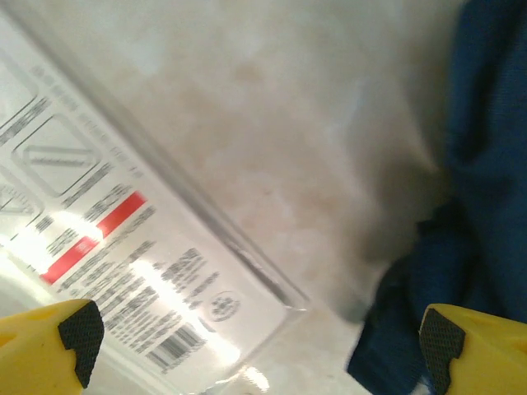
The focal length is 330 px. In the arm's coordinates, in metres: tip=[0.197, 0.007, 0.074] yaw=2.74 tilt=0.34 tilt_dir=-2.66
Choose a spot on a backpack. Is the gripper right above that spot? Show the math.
Backpack: pixel (487, 164)
Spot straight below the gripper: (230, 244)
Offset right in the picture ≈ 0.086 m
Offset up in the picture ≈ 0.042 m
Picture right, in the arm's axes = (cos(yaw), sin(yaw)) = (cos(2.74), sin(2.74)) = (-0.920, 0.391)
Picture up, in the arm's axes = (-sin(yaw), cos(yaw)) = (-0.391, -0.920)
Move = offset right · picture right + offset up · picture up = 0.086 · (-0.920, 0.391) + 0.042 · (-0.391, -0.920) = (-0.096, -0.005) m
Target = tip + move = (0.197, 0.007) + (-0.096, -0.005) = (0.101, 0.002) m
Length of the move = √((-0.096)² + (-0.005)²) = 0.096 m
Lined up (within 0.02 m)? 0.096 ≥ 0.02, so no
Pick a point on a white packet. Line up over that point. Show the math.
White packet: pixel (123, 271)
Spot straight below the gripper: (230, 244)
Offset right in the picture ≈ -0.050 m
Offset up in the picture ≈ -0.011 m
Picture right, in the arm's axes = (cos(yaw), sin(yaw)) = (cos(2.74), sin(2.74)) = (-0.920, 0.391)
Picture up, in the arm's axes = (-sin(yaw), cos(yaw)) = (-0.391, -0.920)
Move = offset right · picture right + offset up · picture up = -0.050 · (-0.920, 0.391) + (-0.011) · (-0.391, -0.920) = (0.050, -0.009) m
Target = tip + move = (0.197, 0.007) + (0.050, -0.009) = (0.247, -0.002) m
Length of the move = √(0.050² + (-0.009)²) = 0.051 m
Lined up already (within 0.02 m)? 0.051 ≥ 0.02, so no
